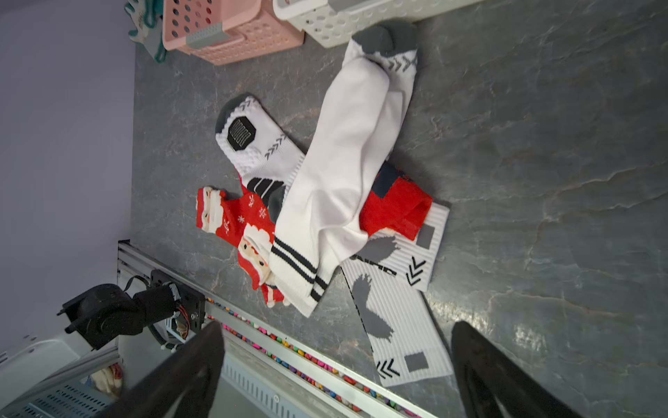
> What's the distance to point (x=479, y=105) from the camera position (centimetres)? Reply in plain English.
Maybe 21.6 cm.
> Please estimate how far point (x=421, y=229) lies from point (x=479, y=105). [centimetres] Reply in plain English.
About 11.9 cm apart.
> Which object has the greater depth, point (x=146, y=234) or point (x=428, y=37)? Reply in plain English.
Looks like point (x=146, y=234).
> Camera distance of point (x=421, y=229) (centimetres)? Reply in plain English.
I'd say 23.7 cm.
> Camera distance of point (x=325, y=304) (centimetres)? Reply in plain English.
It's roughly 30.6 cm from the lens.
